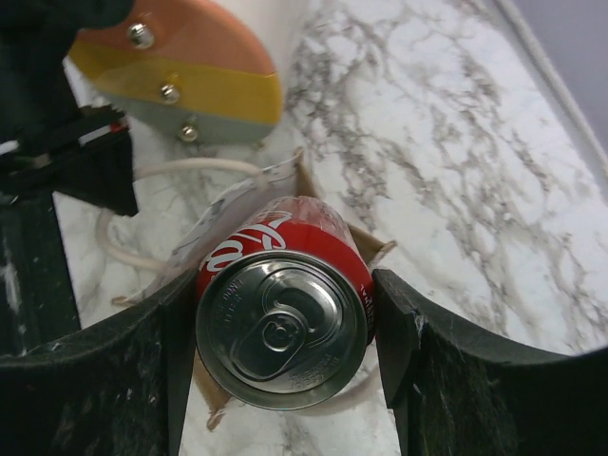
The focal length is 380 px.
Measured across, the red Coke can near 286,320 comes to 6.3 cm.
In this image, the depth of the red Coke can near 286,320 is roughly 11.4 cm.
